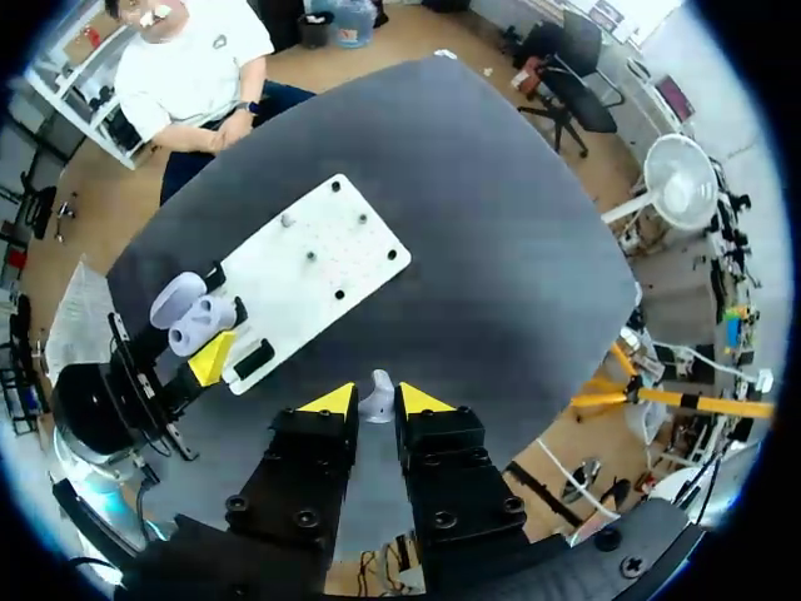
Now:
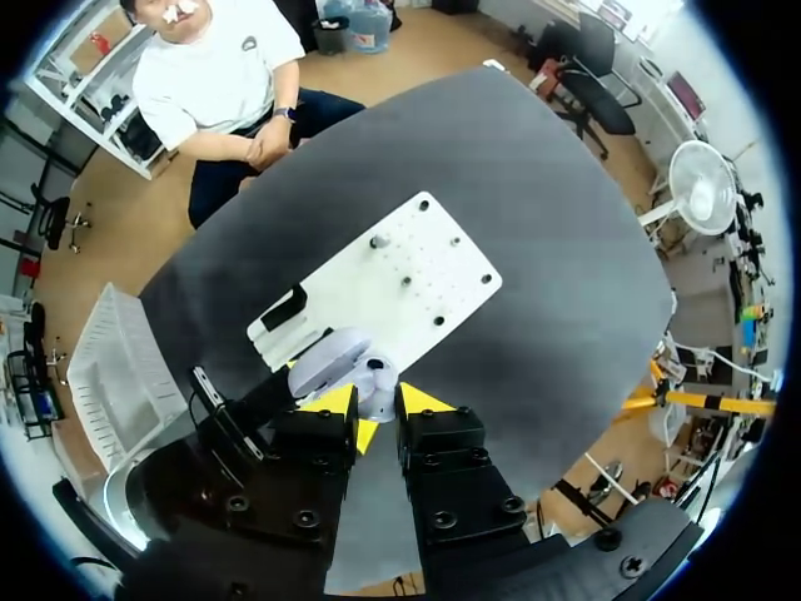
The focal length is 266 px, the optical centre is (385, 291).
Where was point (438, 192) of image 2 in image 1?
[355, 174]
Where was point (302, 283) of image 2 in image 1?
[223, 260]
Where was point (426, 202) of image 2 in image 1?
[337, 183]
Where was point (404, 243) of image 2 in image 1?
[314, 222]
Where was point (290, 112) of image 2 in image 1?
[252, 105]
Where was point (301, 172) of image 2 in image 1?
[241, 160]
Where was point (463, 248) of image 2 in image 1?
[370, 225]
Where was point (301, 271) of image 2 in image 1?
[226, 249]
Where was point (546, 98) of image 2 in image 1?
[526, 95]
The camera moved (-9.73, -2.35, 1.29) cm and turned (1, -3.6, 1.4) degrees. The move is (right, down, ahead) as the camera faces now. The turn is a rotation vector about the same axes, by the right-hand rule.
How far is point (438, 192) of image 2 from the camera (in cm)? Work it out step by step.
Match in image 1: (355, 174)
Lens distortion: too large to triangulate
Depth by eye ≈ 33.9 cm
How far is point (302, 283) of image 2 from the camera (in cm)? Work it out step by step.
Match in image 1: (223, 260)
Lens distortion: too large to triangulate
Depth by eye ≈ 31.5 cm
